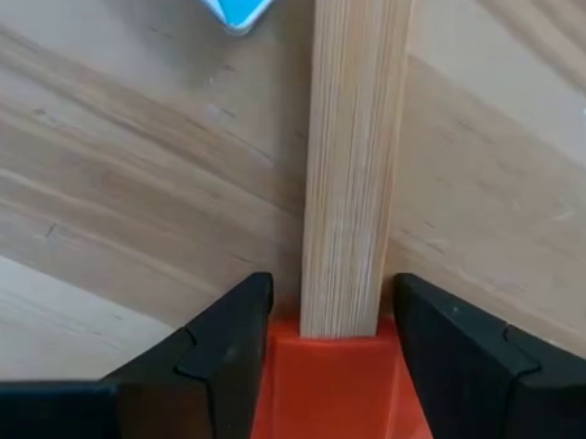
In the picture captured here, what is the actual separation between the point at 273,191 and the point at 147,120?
0.03 meters

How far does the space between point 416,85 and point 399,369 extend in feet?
0.21

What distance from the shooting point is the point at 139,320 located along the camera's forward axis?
96 mm

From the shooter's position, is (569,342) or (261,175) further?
(569,342)

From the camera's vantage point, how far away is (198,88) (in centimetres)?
7.6

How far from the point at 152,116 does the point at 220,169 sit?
0.02m

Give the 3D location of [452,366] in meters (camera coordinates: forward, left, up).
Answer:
(0.075, -0.029, -0.026)

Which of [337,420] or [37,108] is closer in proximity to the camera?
[37,108]

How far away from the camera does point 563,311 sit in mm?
100

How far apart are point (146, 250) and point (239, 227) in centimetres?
2.0

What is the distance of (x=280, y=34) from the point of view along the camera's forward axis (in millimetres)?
72

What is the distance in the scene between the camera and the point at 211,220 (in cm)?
8.6

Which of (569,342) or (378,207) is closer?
(378,207)

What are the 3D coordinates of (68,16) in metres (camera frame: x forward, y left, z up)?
(0.070, 0.038, 0.034)

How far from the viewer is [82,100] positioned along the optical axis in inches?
2.98

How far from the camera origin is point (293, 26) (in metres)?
0.07

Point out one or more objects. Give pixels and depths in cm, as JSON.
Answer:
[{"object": "red spatula", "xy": [343, 370], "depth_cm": 9.6}]

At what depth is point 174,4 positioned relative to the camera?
70mm
